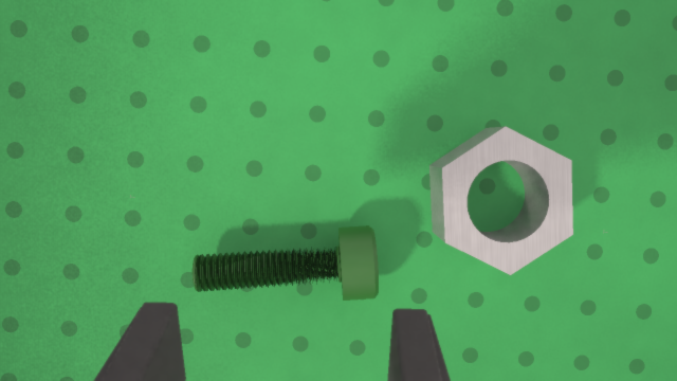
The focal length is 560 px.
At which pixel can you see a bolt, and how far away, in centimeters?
(294, 268), 17.1 centimeters

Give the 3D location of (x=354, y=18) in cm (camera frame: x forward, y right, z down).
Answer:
(18.0, 0.5, -5.5)

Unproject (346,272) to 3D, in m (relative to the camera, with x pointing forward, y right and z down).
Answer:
(0.163, 0.002, 0.024)

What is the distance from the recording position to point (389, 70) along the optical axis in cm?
18.1

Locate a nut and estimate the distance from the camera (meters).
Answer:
(535, 214), 0.173 meters

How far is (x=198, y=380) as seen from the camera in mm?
189

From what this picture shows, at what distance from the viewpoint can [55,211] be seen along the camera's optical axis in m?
0.183

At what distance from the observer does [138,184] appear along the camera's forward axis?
183 mm

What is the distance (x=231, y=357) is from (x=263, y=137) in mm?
75

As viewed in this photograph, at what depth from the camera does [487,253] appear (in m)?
0.166

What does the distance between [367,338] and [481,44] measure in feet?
0.342

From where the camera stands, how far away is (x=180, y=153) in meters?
0.182

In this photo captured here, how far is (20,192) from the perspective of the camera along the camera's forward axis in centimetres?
18.2

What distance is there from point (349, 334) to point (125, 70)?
0.374 feet

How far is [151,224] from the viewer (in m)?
0.184
